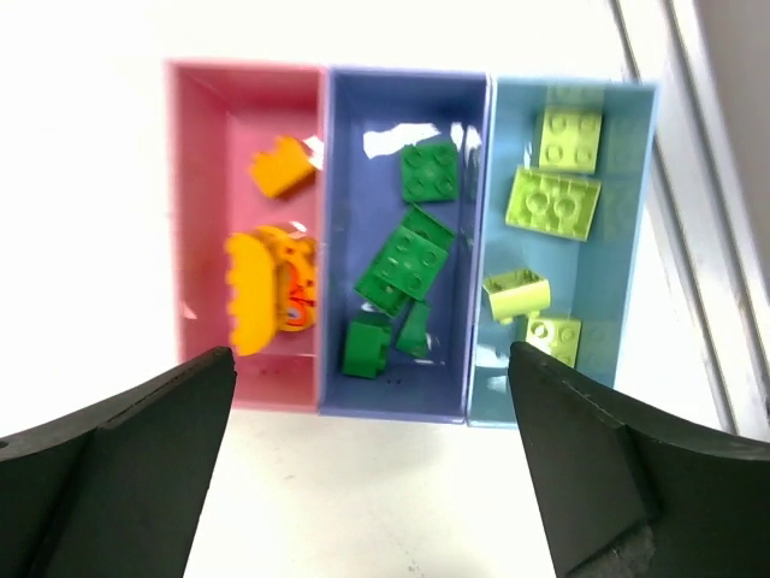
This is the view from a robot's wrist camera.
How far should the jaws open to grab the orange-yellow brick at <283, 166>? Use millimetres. 35 millimeters.
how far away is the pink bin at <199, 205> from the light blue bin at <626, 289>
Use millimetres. 220 millimeters.
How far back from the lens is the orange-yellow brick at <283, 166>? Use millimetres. 258 millimeters.
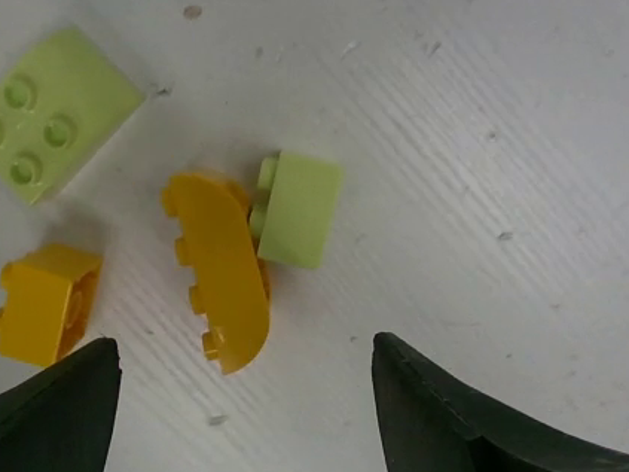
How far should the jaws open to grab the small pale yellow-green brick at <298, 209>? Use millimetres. 25 millimeters.
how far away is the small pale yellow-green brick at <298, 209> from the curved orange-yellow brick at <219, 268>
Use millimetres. 30 millimeters.
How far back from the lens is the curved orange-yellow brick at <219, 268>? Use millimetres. 178 millimeters.
